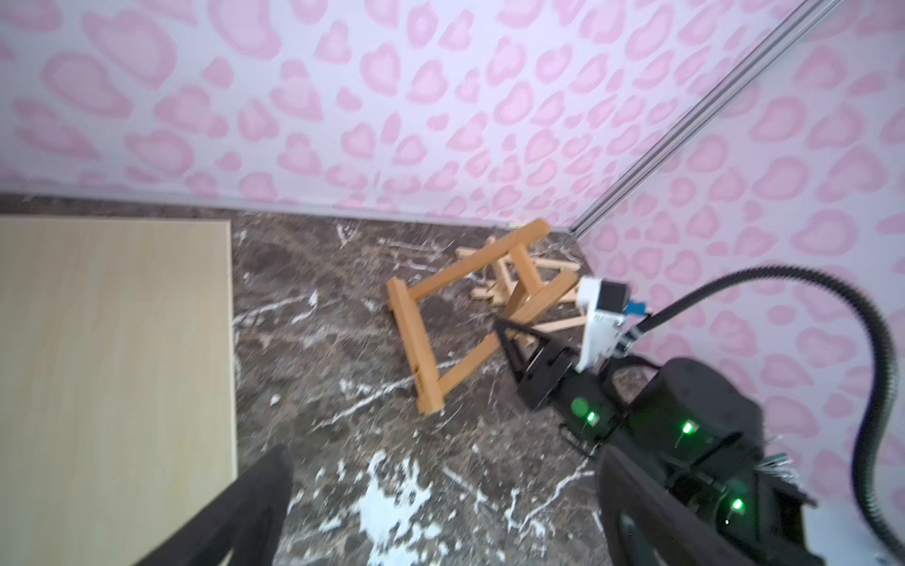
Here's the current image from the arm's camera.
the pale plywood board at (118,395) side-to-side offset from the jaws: left 0.342 metres
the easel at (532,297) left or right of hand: right
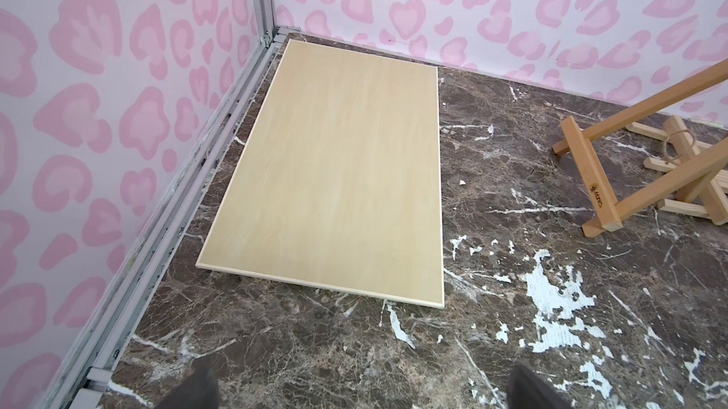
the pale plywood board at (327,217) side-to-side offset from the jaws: left 0.046 metres
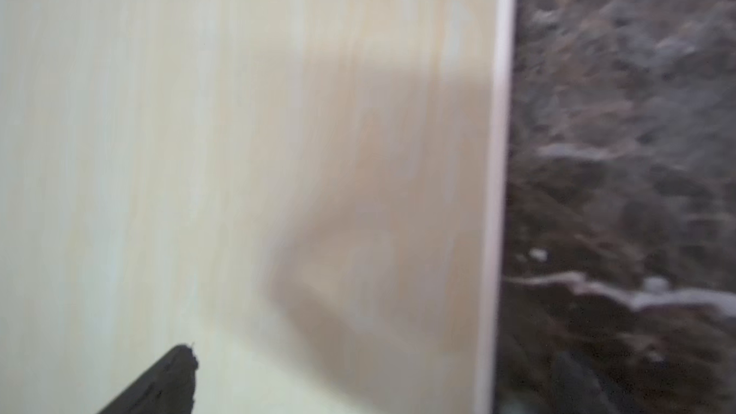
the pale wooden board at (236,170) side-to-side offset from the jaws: left 0.050 metres
